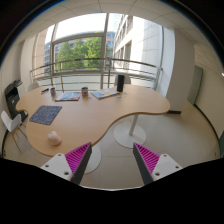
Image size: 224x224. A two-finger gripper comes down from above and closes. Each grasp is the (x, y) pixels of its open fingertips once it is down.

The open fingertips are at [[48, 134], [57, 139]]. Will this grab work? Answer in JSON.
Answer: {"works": false, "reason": "finger_hits_object"}

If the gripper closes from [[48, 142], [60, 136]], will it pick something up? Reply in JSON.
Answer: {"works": true}

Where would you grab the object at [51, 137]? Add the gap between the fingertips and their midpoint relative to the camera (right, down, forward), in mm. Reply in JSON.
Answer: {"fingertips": [[48, 142], [59, 135]], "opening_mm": 90, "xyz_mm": [-340, 162, 410]}

